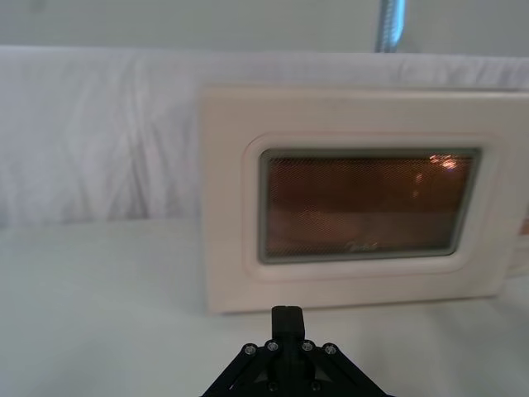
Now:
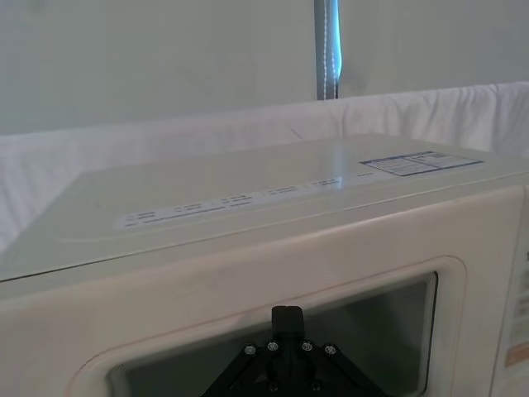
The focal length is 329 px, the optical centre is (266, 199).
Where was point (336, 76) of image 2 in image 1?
[395, 40]
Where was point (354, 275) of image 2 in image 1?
[408, 127]
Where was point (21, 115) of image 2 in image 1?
[130, 47]
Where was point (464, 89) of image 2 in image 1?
[512, 59]
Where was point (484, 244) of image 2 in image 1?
[499, 130]
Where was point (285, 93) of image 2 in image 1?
[347, 51]
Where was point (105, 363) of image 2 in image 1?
[263, 145]
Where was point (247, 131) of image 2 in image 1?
[318, 71]
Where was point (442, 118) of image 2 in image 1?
[488, 82]
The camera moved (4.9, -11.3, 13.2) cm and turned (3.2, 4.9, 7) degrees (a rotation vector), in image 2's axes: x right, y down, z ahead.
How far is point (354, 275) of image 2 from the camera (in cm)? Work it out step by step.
In image 1: (408, 127)
Lens distortion: small
With the camera's turn undone = (408, 127) rotated by (-3.2, -4.9, -7) degrees = (366, 134)
Disparity in y = 134 - 275 = -141 px
Pixels from centre = 134 - 199 = -65 px
Depth = (focal length * move down - pixels from centre * move ahead) / disparity = (329 * (-11.3) - (-65) * 13.2) / (-141) = (-3717.7 - (-858)) / (-141) = -2859.7 / (-141) = 20.3 cm
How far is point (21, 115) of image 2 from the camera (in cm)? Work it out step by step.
In image 1: (130, 47)
Lens distortion: small
With the camera's turn undone = (130, 47) rotated by (-3.2, -4.9, -7) degrees = (82, 82)
Disparity in x = 82 - 21 = 61 px
Pixels from centre = 82 - 266 = -184 px
Depth = (focal length * move right - pixels from centre * move ahead) / disparity = (329 * 4.9 - (-184) * 13.2) / 61 = (1612.1 - (-2428.8)) / 61 = 4040.9 / 61 = 66.2 cm
